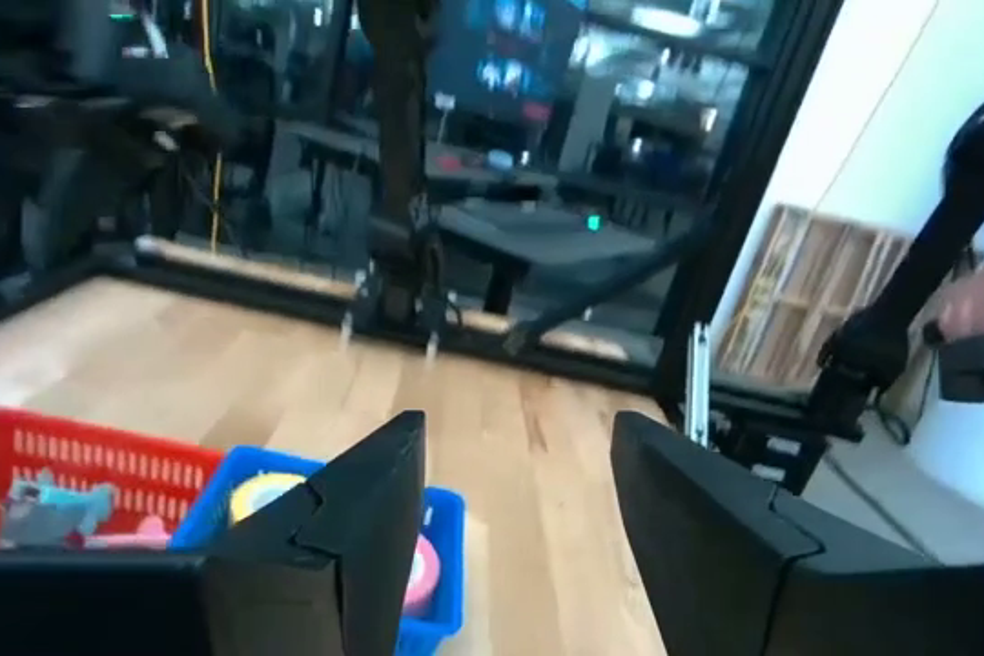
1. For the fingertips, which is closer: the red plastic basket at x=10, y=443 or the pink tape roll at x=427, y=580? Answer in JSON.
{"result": "pink tape roll"}
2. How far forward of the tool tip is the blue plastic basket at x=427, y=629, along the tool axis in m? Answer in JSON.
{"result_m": 0.126}
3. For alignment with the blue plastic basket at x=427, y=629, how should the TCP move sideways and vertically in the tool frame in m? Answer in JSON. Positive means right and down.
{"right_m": -0.028, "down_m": 0.181}
